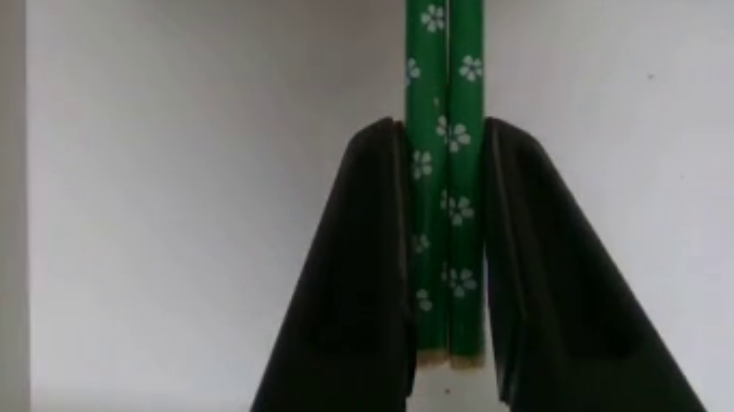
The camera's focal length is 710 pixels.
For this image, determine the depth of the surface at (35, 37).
0.181 meters
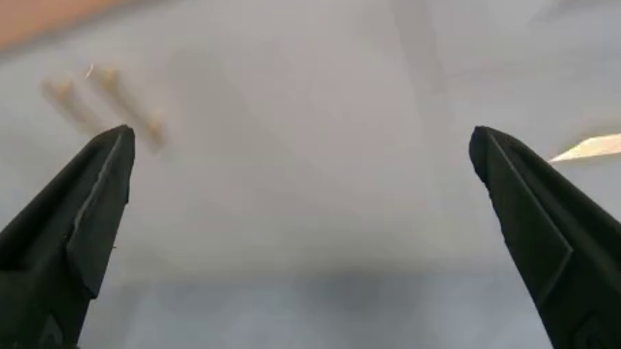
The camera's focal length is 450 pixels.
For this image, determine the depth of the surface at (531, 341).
0.845 meters
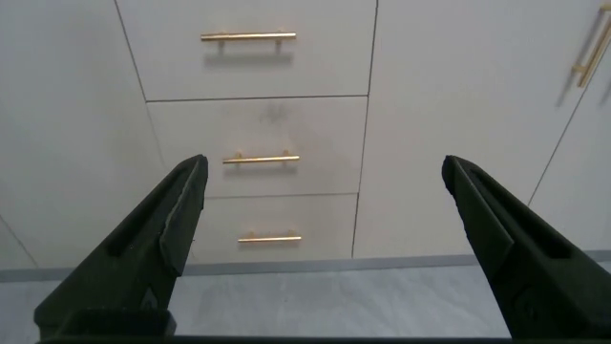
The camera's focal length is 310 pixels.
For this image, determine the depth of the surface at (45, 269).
0.848 meters
